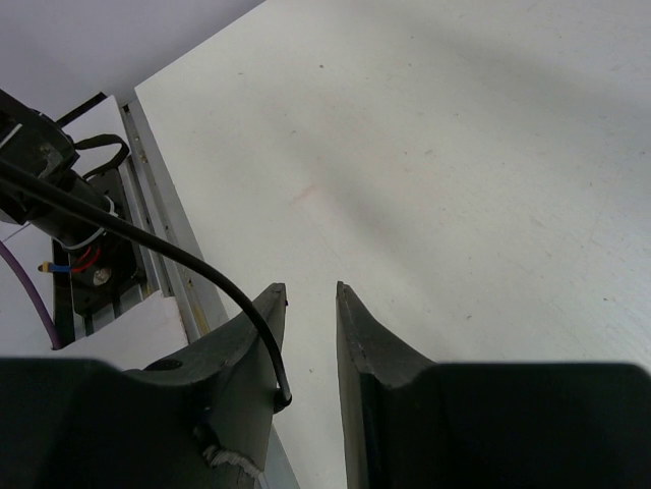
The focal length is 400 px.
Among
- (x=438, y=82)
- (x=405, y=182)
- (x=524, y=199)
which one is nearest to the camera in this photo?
(x=524, y=199)

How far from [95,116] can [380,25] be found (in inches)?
16.95

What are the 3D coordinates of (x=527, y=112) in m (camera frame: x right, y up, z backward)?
(0.156, 0.107, -0.307)

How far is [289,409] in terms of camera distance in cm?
24.5

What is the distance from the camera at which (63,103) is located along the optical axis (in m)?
0.597

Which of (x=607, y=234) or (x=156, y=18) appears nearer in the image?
(x=607, y=234)

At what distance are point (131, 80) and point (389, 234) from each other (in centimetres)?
54.4

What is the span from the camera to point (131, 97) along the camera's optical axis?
2.042 feet

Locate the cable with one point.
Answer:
(184,258)

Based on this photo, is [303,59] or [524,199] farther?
[303,59]

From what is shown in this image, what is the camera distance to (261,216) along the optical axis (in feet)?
1.136

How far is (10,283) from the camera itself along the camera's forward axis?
43.2 cm

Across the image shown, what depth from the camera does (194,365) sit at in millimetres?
75

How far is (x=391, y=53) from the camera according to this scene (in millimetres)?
413

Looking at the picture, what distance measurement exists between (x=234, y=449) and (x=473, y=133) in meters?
0.305

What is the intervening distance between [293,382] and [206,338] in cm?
17.2

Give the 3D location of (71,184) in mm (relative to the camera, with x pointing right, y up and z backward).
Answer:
(-233, 60, -362)

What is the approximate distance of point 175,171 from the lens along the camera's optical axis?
43.3 cm
